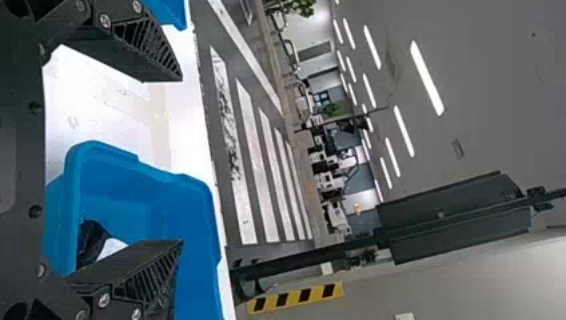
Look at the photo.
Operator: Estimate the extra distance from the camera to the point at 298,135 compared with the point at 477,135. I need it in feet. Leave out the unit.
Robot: 13.0
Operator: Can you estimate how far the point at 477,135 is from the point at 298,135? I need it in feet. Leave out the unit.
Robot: 14.6
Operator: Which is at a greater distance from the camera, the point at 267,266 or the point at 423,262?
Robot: point at 423,262
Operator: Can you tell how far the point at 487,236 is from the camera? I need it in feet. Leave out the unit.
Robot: 5.0
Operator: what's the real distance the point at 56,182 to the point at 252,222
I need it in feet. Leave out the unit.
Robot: 9.5
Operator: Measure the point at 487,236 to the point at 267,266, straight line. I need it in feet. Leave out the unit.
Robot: 3.9
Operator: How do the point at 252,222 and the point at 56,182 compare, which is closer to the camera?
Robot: point at 56,182
